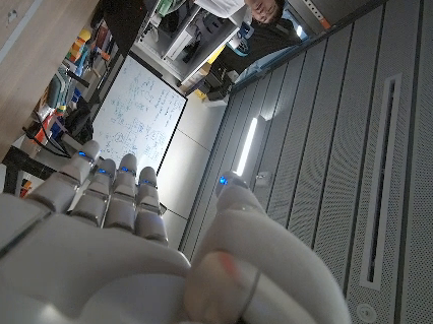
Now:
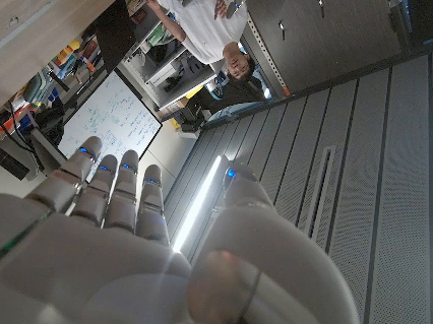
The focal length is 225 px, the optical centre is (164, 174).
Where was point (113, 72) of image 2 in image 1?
[128, 56]
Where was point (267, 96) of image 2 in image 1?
[302, 37]
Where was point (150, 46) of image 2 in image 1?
[161, 17]
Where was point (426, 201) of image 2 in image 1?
out of view
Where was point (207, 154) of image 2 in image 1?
[241, 119]
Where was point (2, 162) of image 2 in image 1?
[41, 174]
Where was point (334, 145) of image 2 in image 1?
[400, 73]
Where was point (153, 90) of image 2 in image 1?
[172, 65]
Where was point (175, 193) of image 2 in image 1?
[212, 167]
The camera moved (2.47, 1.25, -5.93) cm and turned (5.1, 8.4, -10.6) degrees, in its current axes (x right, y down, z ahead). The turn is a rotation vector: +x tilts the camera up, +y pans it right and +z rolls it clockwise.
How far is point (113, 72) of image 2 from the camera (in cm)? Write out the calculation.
Same point in image 1: (128, 56)
Lens distortion: small, but non-square pixels can throw off triangulation
Estimated depth: about 229.5 cm
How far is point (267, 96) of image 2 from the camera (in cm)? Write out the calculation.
Same point in image 1: (302, 37)
Lens distortion: small, but non-square pixels can throw off triangulation
Estimated depth: about 251.2 cm
